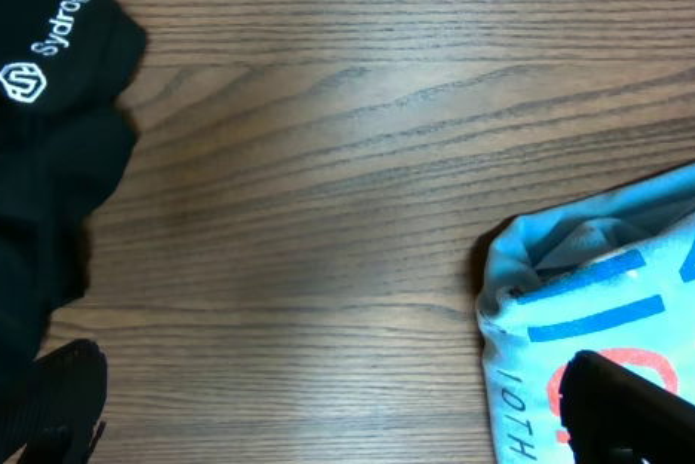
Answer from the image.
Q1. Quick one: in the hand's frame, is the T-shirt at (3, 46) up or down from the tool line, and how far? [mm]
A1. 42 mm up.

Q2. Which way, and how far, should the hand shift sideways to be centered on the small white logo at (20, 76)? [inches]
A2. 5.0 in left.

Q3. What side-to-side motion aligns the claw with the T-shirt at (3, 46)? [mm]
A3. 132 mm left.

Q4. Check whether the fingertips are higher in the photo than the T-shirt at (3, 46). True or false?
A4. False.

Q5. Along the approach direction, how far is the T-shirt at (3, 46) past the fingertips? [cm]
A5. 12.6 cm.

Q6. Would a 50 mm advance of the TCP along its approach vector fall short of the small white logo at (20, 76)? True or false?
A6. True.

